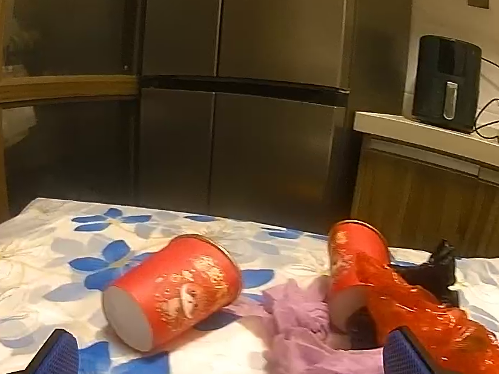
- Taking x to grow rightward, would the offset dx = x_centre - x_object for the red paper cup be negative or positive? Return JSON.
- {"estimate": "positive"}
- Where would the red paper cup land, bottom or top, once the image is given a quarter-turn clockwise? Return JSON.
- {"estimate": "top"}
- Which side of the photo is the black bag at (439, 269) on, left or right? Return JSON.
- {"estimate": "right"}
